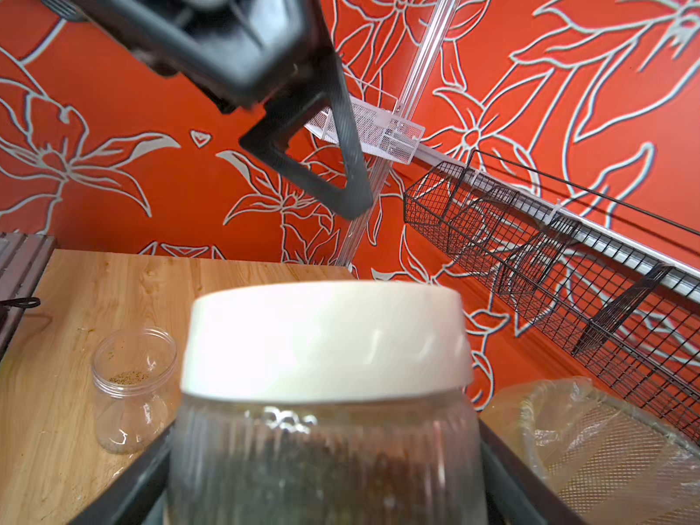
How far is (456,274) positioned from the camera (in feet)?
2.23

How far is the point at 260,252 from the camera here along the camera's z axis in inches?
32.87

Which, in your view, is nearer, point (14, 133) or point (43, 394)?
point (43, 394)

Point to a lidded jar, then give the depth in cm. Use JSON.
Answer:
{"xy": [324, 410], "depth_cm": 5.7}

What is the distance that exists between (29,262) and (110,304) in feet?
0.56

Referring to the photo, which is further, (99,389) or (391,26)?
(391,26)

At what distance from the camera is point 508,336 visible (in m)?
0.58

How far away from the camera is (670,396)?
419mm

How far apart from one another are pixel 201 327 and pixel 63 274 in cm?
65.2

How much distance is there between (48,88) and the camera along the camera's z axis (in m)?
0.45

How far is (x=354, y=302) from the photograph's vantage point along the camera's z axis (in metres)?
0.06

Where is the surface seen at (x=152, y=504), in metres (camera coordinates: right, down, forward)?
(-0.047, 0.054, 0.067)

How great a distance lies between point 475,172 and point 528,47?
8.84 inches

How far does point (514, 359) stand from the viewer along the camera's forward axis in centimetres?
57.6

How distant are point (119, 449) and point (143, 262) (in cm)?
38.6

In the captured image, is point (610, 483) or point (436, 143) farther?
point (436, 143)

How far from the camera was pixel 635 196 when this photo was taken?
44.8 centimetres

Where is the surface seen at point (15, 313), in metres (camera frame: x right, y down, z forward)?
(-0.506, 0.073, 0.404)
